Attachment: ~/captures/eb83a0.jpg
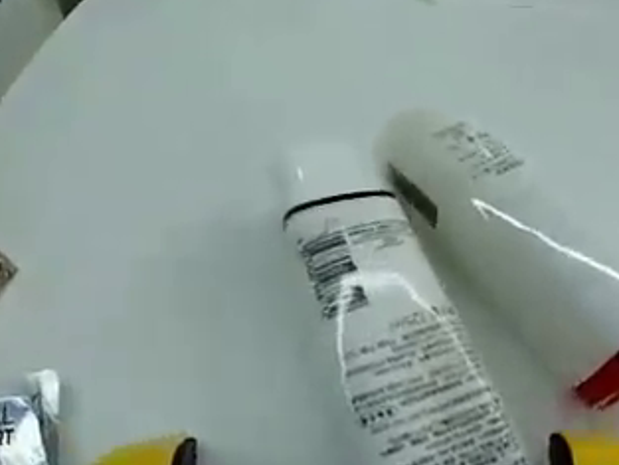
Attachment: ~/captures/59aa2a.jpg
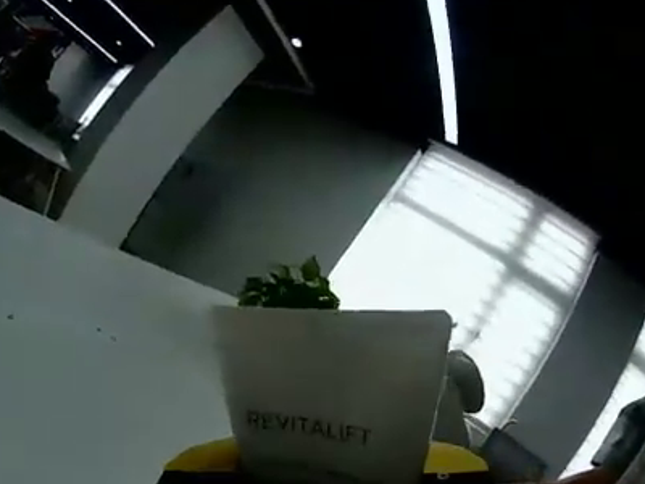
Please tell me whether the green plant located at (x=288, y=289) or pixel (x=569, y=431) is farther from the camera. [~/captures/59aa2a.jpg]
pixel (x=569, y=431)
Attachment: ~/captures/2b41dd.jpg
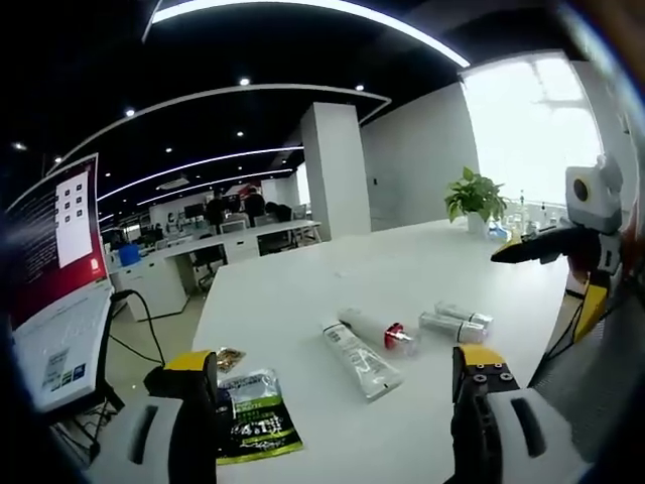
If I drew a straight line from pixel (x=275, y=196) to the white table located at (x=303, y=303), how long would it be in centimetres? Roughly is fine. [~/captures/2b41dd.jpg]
542
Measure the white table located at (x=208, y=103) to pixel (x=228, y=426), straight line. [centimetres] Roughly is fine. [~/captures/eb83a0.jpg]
19
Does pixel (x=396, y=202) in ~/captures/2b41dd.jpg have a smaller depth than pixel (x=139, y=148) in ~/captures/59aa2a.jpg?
No.
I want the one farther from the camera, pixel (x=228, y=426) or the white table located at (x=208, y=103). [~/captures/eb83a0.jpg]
white table located at (x=208, y=103)
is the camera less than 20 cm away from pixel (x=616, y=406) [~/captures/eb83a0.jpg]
Yes.
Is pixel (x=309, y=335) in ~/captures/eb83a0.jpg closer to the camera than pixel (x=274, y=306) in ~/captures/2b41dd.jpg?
Yes.
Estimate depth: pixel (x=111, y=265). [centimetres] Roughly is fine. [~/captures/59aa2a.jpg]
91
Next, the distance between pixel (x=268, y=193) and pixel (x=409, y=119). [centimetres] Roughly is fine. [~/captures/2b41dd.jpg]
404
